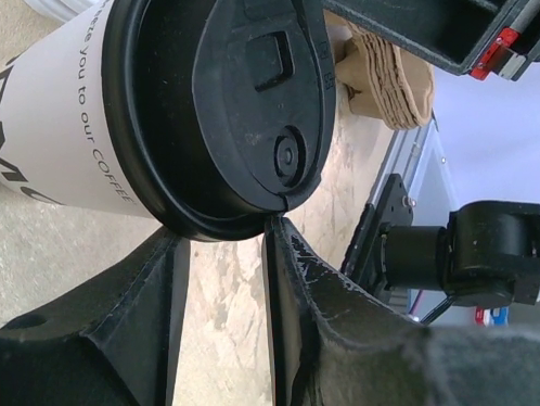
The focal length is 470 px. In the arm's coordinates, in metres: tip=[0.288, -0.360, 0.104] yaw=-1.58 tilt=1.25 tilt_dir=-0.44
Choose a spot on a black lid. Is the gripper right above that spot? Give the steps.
Black lid: at (219, 96)
Going straight down, the gripper lands at: (61, 233)
Error right in the picture ≈ -0.031 m (as if seen from straight overhead; perspective puts the point's pixel right of the landing spot)
Error up in the picture ≈ 0.031 m
Picture right, in the arm's axes = (cos(yaw), sin(yaw)) = (cos(-1.58), sin(-1.58)) = (-0.009, -1.000)
Picture up, in the arm's axes = (-sin(yaw), cos(yaw)) = (1.000, -0.009)
Move = error right × picture right + error up × picture up = -0.031 × (-0.009, -1.000) + 0.031 × (1.000, -0.009) = (0.031, 0.031) m
New position = tip + move = (0.288, -0.360) + (0.031, 0.031) = (0.319, -0.329) m
Distance to move = √(0.031² + 0.031²) = 0.044 m
Lined up (within 0.02 m)? 0.044 ≥ 0.02, so no
